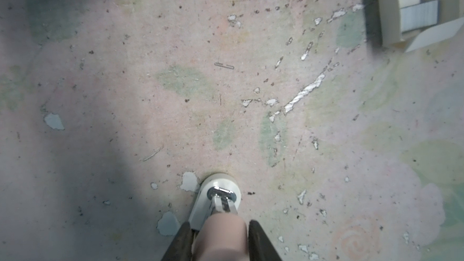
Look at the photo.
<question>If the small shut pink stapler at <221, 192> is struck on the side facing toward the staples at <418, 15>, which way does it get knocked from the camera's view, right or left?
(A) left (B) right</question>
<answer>A</answer>
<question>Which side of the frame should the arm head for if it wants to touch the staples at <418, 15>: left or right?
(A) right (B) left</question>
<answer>A</answer>
